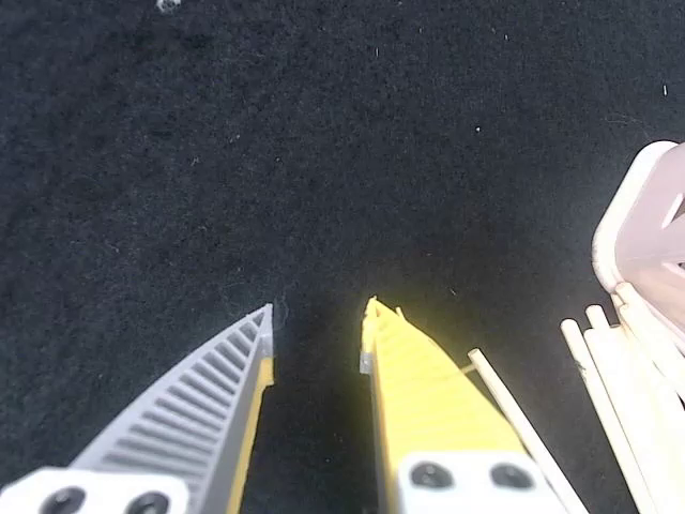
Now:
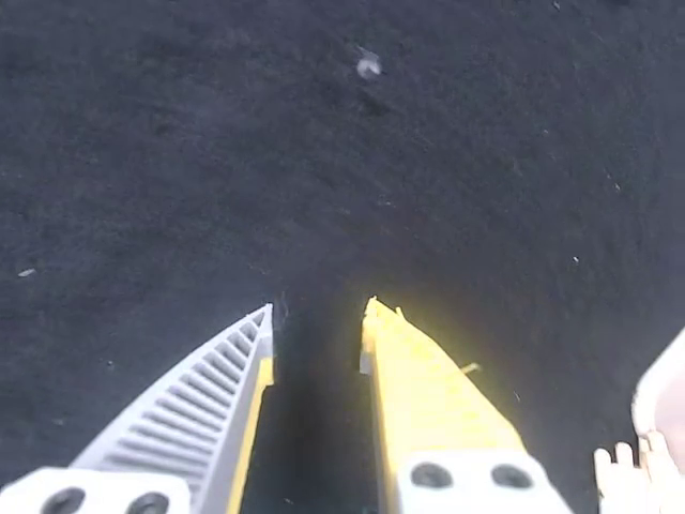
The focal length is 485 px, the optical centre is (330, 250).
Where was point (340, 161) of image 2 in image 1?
[174, 109]
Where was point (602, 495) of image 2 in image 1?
[582, 365]
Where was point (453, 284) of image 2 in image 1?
[344, 199]
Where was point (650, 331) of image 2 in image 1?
[588, 180]
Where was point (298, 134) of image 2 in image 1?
[116, 96]
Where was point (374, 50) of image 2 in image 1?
out of view
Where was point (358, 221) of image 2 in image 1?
[214, 166]
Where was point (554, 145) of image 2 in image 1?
[417, 18]
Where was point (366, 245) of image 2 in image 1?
[232, 188]
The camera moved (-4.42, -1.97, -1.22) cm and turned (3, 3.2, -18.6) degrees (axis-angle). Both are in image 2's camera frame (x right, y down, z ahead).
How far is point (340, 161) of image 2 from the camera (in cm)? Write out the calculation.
Match in image 1: (174, 109)
Lens distortion: small
Without the rotation = (174, 109) rotated by (-3, -3.2, 18.6) degrees = (196, 87)
Parallax in x = 196 - 340 = -144 px
Pixels from centre = 196 - 330 = -134 px
Depth = (focal length * move right - pixels from centre * move ahead) / parallax = (485 * (-4.42) - (-134) * (-1.22)) / (-144) = (-2143.7 - 163.48) / (-144) = -2307.18 / (-144) = 16.0 cm
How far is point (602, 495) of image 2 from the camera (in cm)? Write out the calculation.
Match in image 1: (582, 365)
Lens distortion: small
Without the rotation = (582, 365) rotated by (-3, -3.2, 18.6) degrees = (500, 459)
Parallax in x = 500 - 602 = -102 px
Pixels from centre = 500 - 330 = 170 px
Depth = (focal length * move right - pixels from centre * move ahead) / parallax = (485 * (-4.42) - 170 * (-1.22)) / (-102) = (-2143.7 - (-207.4)) / (-102) = -1936.3 / (-102) = 19.0 cm
